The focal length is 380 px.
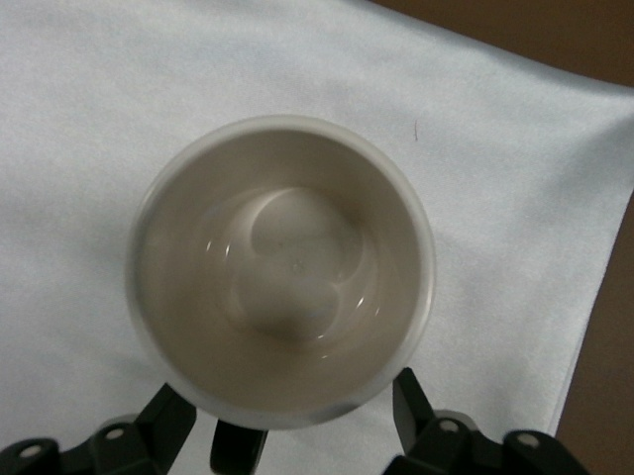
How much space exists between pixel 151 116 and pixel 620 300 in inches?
10.62

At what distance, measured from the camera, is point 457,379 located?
0.634 ft

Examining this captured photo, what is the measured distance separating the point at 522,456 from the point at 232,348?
114mm

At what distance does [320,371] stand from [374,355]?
0.029 m

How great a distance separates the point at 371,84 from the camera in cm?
20.7

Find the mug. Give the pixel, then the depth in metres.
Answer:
[282, 268], 0.200 metres

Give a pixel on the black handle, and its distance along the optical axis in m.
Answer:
(239, 448), 0.127 m

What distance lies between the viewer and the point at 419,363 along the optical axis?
19.5 centimetres

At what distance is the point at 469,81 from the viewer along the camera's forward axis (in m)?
0.206

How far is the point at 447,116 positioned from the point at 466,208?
0.167 feet

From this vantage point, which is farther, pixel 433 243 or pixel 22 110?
pixel 22 110

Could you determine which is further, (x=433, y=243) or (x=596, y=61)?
(x=596, y=61)

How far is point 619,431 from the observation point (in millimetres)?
194

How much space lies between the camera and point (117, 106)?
209 mm

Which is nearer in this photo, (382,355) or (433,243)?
(382,355)

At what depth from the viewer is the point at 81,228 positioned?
0.666 feet

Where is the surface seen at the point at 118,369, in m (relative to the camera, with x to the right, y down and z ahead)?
(-0.103, 0.067, 0.195)

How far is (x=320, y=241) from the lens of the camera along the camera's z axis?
7.90 inches

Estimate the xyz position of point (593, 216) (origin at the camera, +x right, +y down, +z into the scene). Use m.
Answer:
(0.143, -0.012, 0.198)
